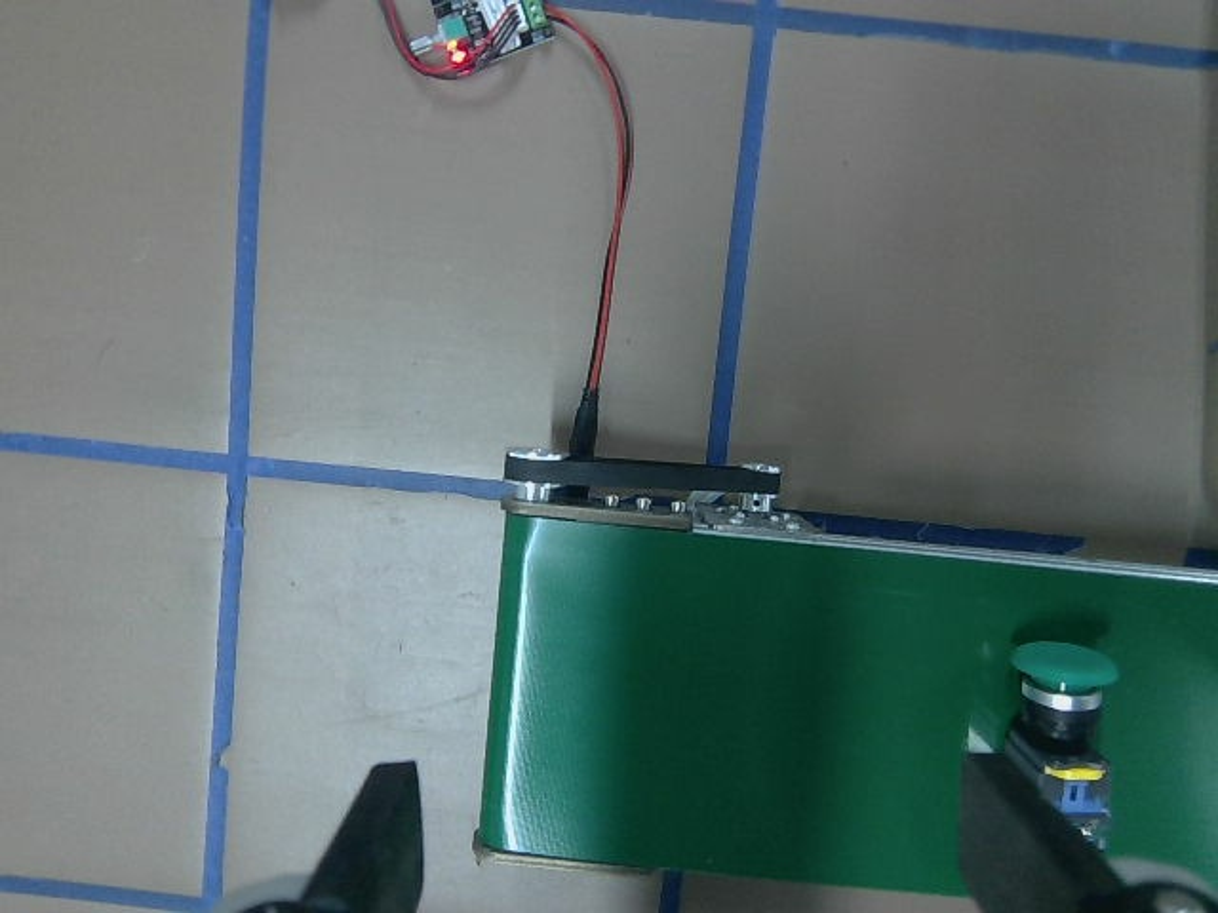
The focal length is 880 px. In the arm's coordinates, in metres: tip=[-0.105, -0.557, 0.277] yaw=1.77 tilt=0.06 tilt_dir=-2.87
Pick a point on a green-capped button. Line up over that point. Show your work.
Green-capped button: pixel (1059, 666)
Spot straight below the gripper: (650, 567)
Gap right in the image ≈ 0.165 m
Gap up in the image ≈ -0.042 m
Image right, in the arm's axes = (cos(yaw), sin(yaw)) = (cos(1.77), sin(1.77)) = (-0.198, 0.980)
Image up, in the arm's axes = (-sin(yaw), cos(yaw)) = (-0.980, -0.198)
Move = gap right × image right + gap up × image up = 0.165 × (-0.198, 0.980) + (-0.042) × (-0.980, -0.198) = (0.008, 0.170) m
Goal = tip + move = (-0.105, -0.557) + (0.008, 0.170) = (-0.097, -0.387) m
Distance to move = √(0.008² + 0.170²) = 0.170 m
Lined up already (within 0.02 m)? 0.170 ≥ 0.02, so no
